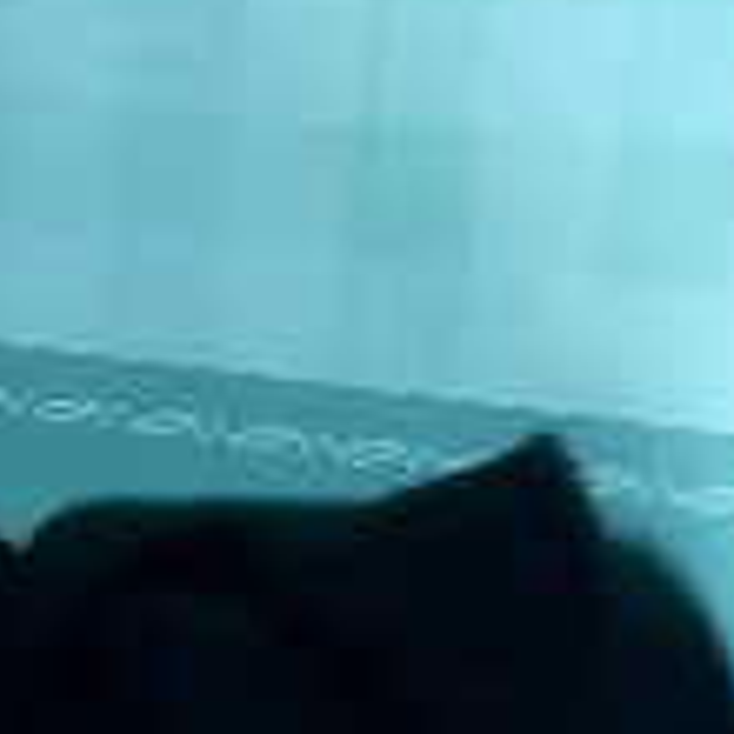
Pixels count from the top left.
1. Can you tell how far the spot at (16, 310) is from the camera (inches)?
around 20.1 inches
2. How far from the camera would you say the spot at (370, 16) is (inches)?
around 19.1 inches
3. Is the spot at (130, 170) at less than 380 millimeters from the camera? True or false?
false
